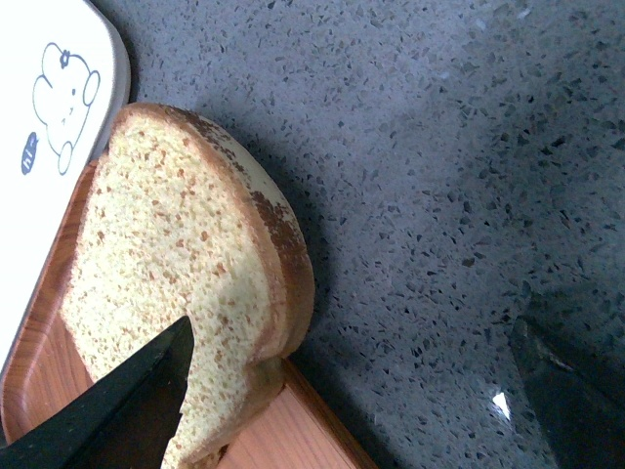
Operator: With x increasing rightward, is the step dx from the image centre to the slice @ (189, 232) positive?
Robot: no
Operator: If the image gets a direction arrow showing which way the gripper must move to reach the slice @ (189, 232), does it point left or right?
Robot: left
